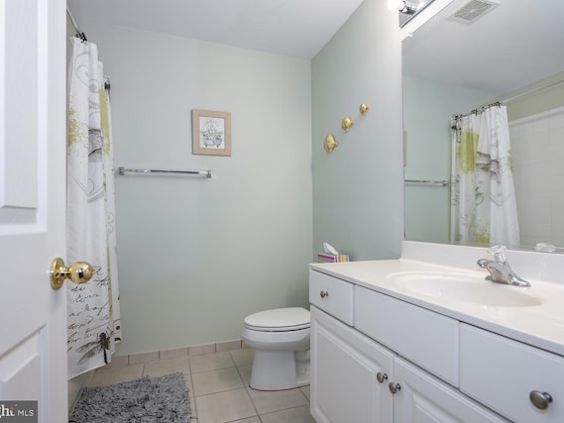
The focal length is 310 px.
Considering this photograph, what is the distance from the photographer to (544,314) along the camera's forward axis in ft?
2.22

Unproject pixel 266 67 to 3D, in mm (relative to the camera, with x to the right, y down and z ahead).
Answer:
(-126, -1143, 2452)

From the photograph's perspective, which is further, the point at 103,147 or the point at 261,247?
the point at 261,247

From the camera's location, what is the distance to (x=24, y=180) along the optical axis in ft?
1.67

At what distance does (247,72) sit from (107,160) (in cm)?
124

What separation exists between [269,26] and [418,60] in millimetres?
1104

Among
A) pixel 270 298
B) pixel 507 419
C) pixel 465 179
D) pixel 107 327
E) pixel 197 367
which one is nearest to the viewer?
pixel 507 419

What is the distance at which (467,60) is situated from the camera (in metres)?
1.28

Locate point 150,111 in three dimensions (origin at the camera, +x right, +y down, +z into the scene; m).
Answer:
(-0.92, -0.70, 2.17)

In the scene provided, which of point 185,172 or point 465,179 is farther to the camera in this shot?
point 185,172

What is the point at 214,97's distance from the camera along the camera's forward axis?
2318 mm

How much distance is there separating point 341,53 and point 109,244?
6.35ft

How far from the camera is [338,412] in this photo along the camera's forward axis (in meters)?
1.15

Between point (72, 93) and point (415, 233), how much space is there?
1805 mm

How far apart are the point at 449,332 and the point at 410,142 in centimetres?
108

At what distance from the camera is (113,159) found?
2068mm

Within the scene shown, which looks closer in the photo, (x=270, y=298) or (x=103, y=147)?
(x=103, y=147)

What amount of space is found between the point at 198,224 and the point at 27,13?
1.82 m

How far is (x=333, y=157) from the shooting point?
2.24m

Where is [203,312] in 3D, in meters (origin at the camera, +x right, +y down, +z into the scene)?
(-0.58, 0.75, 2.29)

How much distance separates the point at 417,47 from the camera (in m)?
1.49

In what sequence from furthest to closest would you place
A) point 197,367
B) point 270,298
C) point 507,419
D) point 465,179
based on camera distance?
point 270,298
point 197,367
point 465,179
point 507,419

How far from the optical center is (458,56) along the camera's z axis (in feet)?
4.34
